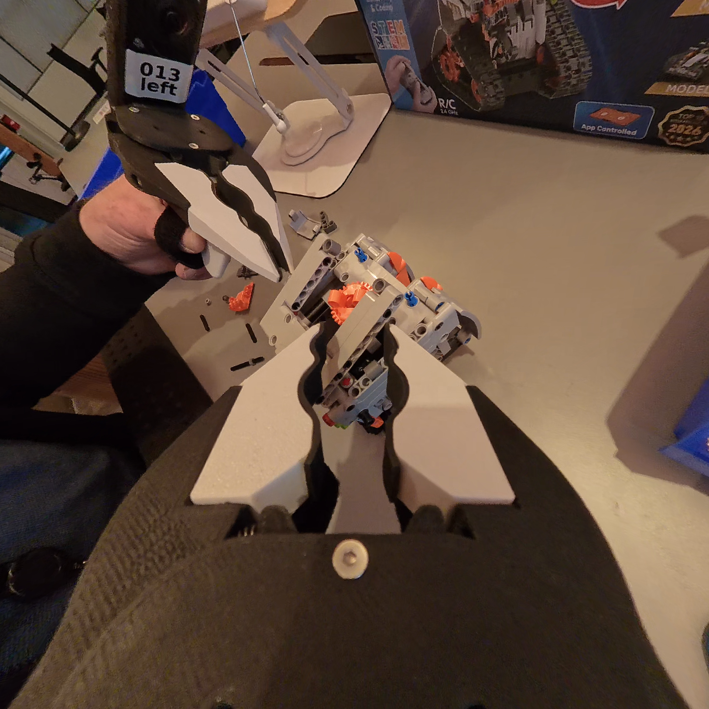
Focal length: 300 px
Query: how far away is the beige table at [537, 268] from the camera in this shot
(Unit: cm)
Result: 23.5 cm
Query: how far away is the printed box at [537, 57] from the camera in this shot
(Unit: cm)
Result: 22.8 cm
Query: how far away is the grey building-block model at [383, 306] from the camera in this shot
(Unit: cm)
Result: 14.2 cm
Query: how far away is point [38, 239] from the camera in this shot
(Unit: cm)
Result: 25.6 cm
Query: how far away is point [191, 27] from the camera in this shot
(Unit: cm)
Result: 17.8 cm
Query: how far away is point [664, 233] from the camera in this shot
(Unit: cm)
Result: 20.6 cm
